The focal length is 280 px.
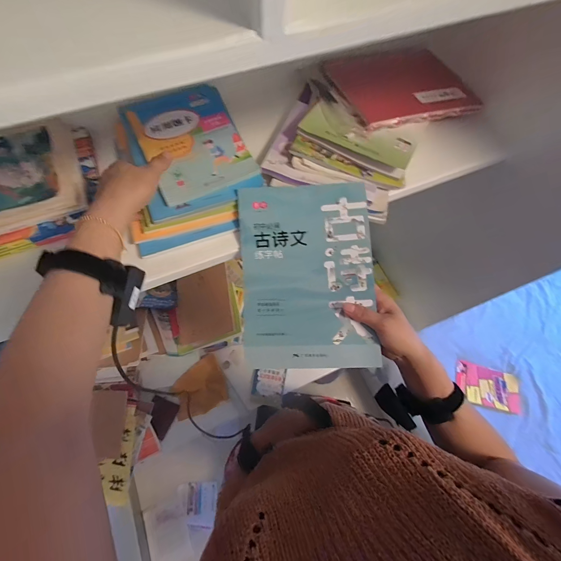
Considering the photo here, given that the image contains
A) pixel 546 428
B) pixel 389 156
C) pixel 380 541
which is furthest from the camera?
pixel 546 428

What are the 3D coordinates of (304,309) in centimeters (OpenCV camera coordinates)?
(3.4, 4.0, 39.1)

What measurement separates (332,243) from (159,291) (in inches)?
26.17

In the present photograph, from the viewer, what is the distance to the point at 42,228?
15.40 inches

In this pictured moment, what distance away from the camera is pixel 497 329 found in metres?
1.289

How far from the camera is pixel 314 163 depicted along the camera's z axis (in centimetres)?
44.2

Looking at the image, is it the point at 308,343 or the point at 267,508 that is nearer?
the point at 267,508

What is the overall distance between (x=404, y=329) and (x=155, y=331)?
72.2cm

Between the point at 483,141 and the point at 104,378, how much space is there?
106.6 centimetres

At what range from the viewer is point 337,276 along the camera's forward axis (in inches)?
15.56

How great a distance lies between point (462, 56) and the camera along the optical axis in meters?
0.525

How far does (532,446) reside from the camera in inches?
44.71

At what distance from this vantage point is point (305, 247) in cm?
40.6

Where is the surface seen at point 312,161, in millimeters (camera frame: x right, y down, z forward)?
(52, -189, 443)

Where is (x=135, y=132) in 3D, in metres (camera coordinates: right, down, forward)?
(-0.227, -0.230, 0.435)

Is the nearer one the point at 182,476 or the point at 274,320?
the point at 274,320

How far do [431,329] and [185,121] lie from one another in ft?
4.143

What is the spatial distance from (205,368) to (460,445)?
2.389 ft

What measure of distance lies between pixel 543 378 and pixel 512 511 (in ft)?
4.771

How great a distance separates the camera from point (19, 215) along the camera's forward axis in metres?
0.373

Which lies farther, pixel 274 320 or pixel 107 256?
pixel 274 320

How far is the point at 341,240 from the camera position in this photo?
0.399 m

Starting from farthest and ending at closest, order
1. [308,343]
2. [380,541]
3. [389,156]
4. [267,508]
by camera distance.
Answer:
1. [389,156]
2. [308,343]
3. [267,508]
4. [380,541]
